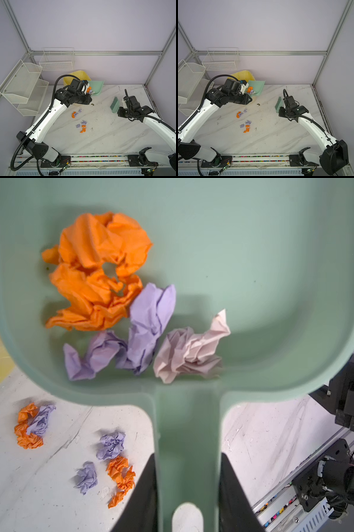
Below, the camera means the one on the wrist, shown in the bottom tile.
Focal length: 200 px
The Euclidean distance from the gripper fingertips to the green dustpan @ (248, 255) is 99 millimeters.
